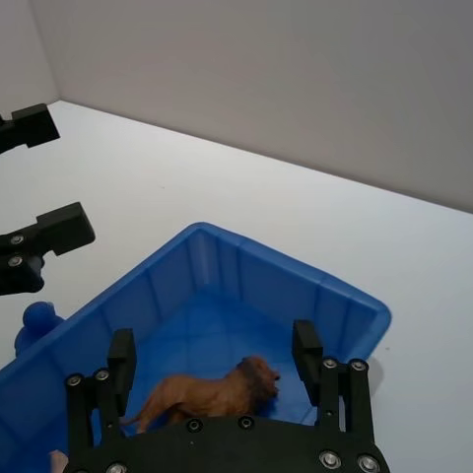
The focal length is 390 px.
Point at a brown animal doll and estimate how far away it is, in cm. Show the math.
Location: (182, 396)
Opposite edges: (139, 413), (279, 377)
Apparent span = sqrt((279 - 139)**2 + (413 - 377)**2) = 145 px
True span ~ 10.3 cm
Distance from the camera = focal length * true span / apparent span = 390 * 10.3 / 145 = 27.7 cm
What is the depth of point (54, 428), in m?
0.286
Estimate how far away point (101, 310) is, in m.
0.290
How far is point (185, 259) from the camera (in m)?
0.346
